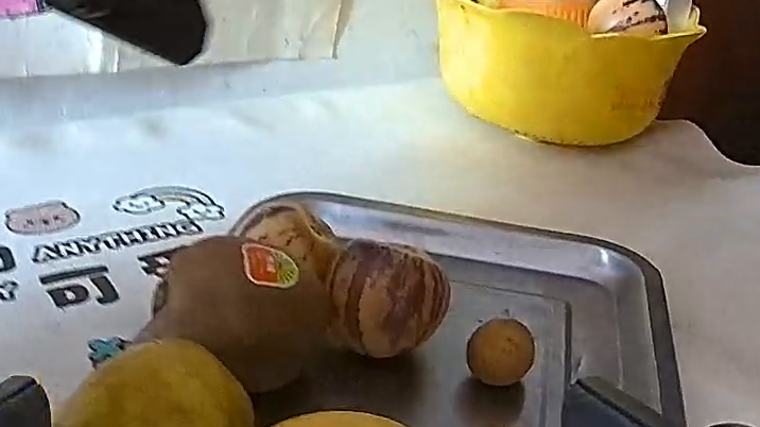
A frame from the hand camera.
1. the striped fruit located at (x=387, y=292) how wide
1.8 inches
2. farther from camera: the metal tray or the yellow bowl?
the yellow bowl
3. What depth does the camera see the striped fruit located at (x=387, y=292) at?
11.4 inches
